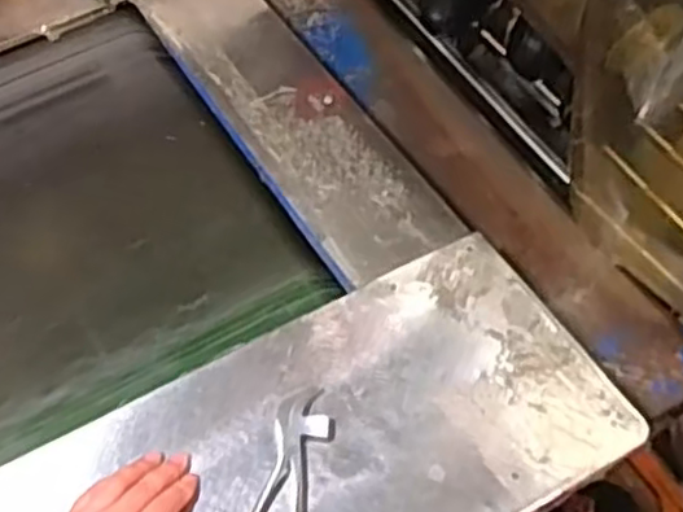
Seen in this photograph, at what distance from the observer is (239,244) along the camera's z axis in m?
0.80

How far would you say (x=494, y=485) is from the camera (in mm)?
695

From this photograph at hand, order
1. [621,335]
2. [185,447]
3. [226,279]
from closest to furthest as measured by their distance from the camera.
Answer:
[185,447], [226,279], [621,335]

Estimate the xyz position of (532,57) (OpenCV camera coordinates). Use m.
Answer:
(0.216, -0.235, 1.036)

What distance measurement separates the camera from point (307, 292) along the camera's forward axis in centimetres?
79.3

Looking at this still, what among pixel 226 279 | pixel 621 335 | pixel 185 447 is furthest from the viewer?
pixel 621 335

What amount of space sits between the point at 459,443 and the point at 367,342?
0.11m

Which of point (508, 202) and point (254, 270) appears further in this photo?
point (508, 202)

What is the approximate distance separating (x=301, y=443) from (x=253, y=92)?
39.6 cm

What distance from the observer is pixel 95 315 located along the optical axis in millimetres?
765

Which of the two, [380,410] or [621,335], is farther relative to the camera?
[621,335]

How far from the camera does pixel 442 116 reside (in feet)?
3.28

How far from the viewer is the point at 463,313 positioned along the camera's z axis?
30.35 inches

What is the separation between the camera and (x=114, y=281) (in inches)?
30.65

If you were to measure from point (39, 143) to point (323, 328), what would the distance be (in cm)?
37.6

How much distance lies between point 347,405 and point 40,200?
1.212 ft

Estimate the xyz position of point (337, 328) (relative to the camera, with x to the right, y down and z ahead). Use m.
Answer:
(-0.008, 0.062, 0.745)

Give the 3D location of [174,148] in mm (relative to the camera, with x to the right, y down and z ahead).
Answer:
(-177, -113, 863)

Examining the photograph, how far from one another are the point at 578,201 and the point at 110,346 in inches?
19.58

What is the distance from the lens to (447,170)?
0.95 metres

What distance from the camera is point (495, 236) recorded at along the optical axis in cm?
91.6

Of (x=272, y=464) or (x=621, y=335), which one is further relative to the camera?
(x=621, y=335)

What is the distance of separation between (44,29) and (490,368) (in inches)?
24.44
